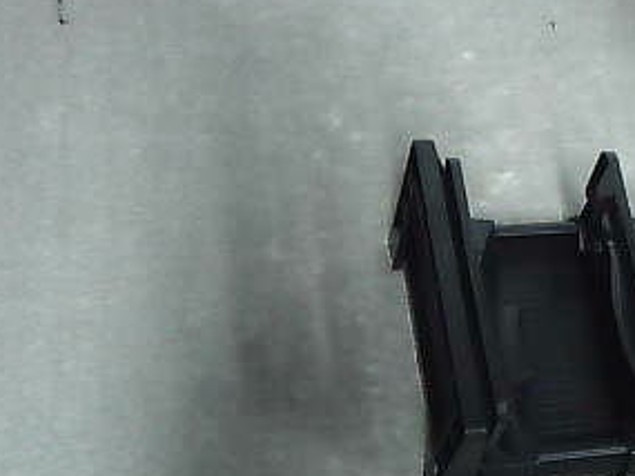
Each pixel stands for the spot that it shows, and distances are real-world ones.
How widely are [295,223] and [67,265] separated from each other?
0.10 meters

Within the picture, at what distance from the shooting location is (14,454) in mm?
394

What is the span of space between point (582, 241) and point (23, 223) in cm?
23.5

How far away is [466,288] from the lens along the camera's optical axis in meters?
0.35

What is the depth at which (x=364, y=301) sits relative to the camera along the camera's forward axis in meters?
0.43

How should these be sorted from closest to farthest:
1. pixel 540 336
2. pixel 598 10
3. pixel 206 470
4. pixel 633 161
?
pixel 206 470, pixel 540 336, pixel 633 161, pixel 598 10

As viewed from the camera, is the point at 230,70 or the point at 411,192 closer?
the point at 411,192

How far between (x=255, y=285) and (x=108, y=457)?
0.09m

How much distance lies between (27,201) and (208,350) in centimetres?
10.1

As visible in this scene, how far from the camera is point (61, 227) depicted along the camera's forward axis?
0.45 meters

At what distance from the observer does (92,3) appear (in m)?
0.51

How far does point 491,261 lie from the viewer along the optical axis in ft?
1.39

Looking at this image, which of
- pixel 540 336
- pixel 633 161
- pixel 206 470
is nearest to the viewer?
pixel 206 470

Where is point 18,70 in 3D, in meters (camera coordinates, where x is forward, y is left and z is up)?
(0.486, 0.130, 0.073)

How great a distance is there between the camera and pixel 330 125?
0.48 metres

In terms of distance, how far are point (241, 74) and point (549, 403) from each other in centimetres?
21.1

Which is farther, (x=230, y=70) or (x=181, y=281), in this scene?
(x=230, y=70)

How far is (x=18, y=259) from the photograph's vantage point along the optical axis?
0.44 m

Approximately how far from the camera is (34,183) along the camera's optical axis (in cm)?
45.6

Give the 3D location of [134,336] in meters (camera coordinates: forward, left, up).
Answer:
(0.421, 0.073, -0.041)

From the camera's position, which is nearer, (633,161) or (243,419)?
(243,419)

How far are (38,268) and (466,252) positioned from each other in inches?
7.19

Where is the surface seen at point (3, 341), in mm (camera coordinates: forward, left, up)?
(418, 121, -42)
